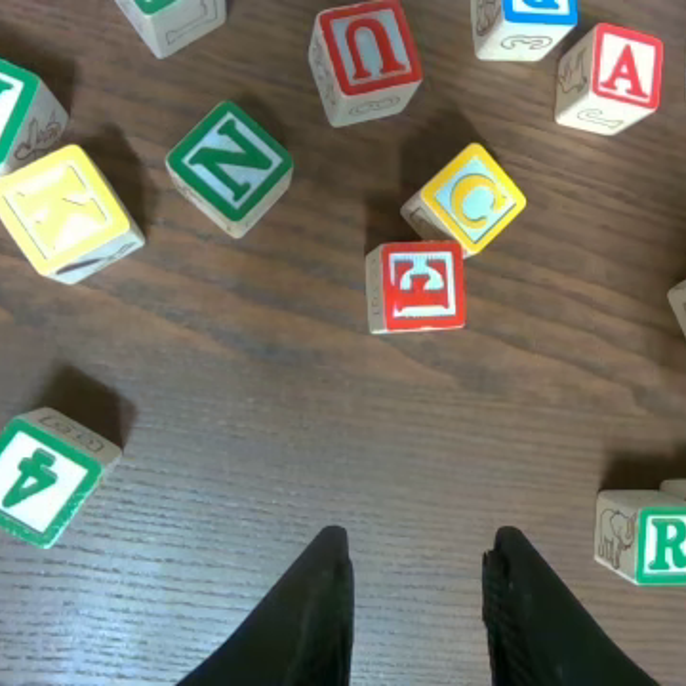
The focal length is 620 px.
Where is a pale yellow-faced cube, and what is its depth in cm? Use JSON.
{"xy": [69, 221], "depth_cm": 18.4}
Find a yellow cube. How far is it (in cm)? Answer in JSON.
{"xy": [467, 206], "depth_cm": 21.7}
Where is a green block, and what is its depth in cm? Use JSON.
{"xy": [48, 464], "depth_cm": 18.2}
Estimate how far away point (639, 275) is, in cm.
26.9
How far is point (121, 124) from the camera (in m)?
0.216
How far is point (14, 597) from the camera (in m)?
0.207
